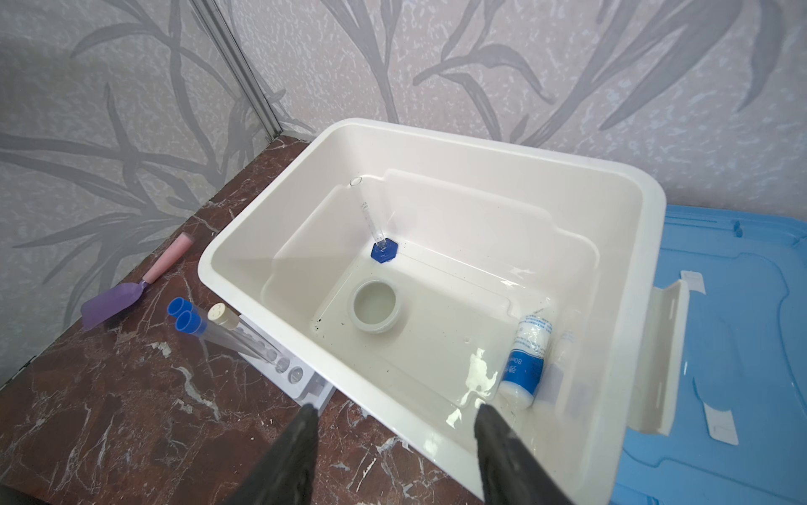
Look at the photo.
<question>Is the white bottle at pixel (528, 354) beyond where the jaws end up after a 30 centimetres advance along their pointing direction? Return JSON.</question>
<answer>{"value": false}</answer>
<question>Distance of the white bin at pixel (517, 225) from the gripper fingertips (cm)? Return JSON.</question>
<answer>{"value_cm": 26.0}</answer>
<question>The white bottle at pixel (528, 354) left of the gripper? Return JSON.</question>
<answer>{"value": false}</answer>
